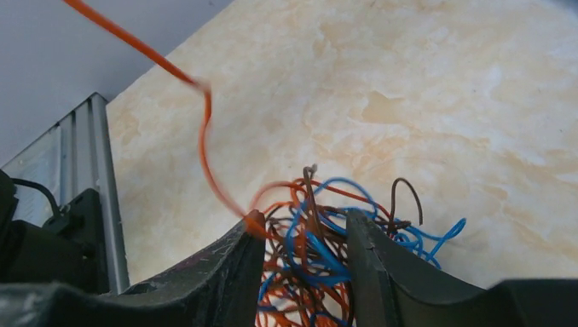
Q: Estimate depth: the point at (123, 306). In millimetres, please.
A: 42 millimetres
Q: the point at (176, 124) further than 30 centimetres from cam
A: yes
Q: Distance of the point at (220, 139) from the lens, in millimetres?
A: 351 millimetres
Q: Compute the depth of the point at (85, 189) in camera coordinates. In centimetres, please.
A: 40.0 centimetres
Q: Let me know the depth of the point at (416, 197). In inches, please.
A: 8.6 inches
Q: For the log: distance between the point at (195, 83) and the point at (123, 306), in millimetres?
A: 403 millimetres
